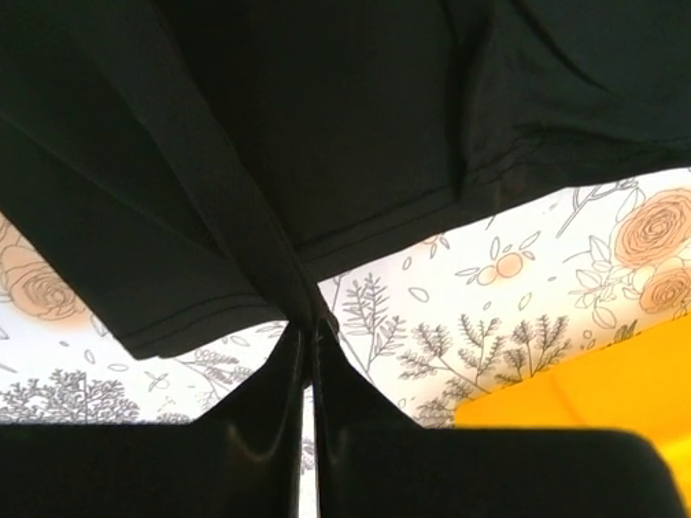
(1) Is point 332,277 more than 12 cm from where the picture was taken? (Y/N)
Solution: Y
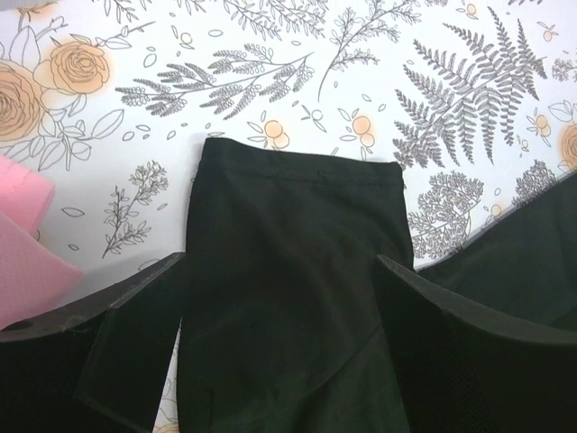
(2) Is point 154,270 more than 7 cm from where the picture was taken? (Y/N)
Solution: Y
